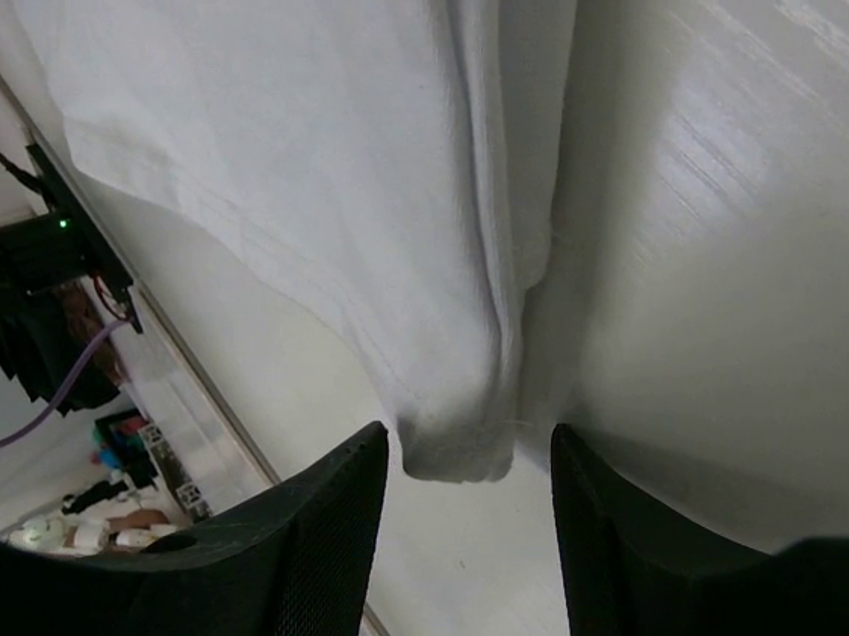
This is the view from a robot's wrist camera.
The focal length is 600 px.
Question: would 3 centimetres of forward travel leave the gripper short of the cloth at column 412, row 235
(yes/no)
Answer: no

Question: Which way is the cloth at column 412, row 235 from the fingertips, left or right, and how far? Tell me briefly.
Answer: 1.1 centimetres to the left, approximately.

